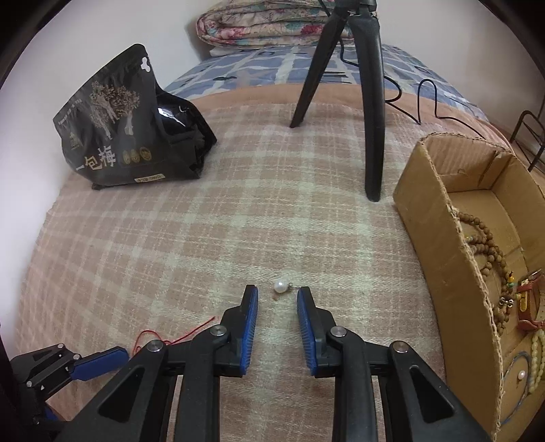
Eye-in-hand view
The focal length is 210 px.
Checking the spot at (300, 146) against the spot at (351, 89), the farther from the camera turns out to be the spot at (351, 89).
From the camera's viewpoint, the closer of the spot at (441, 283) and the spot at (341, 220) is the spot at (441, 283).
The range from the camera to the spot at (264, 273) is 138 millimetres.
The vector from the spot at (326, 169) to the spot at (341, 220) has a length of 57 millimetres.
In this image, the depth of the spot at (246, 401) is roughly 97 millimetres.
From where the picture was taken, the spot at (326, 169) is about 179 millimetres away.
